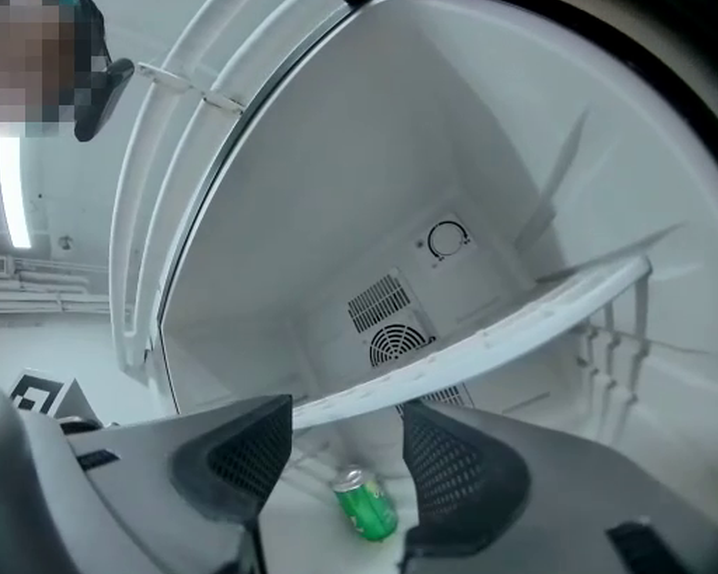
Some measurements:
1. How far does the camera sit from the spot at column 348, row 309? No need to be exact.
Around 30 centimetres.
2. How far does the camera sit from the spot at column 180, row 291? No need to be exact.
Around 16 centimetres.
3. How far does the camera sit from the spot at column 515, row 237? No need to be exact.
Around 16 centimetres.
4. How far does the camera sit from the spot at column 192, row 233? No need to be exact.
Around 13 centimetres.
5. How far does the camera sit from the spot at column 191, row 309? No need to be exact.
Around 19 centimetres.
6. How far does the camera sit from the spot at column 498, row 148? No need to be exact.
Around 9 centimetres.
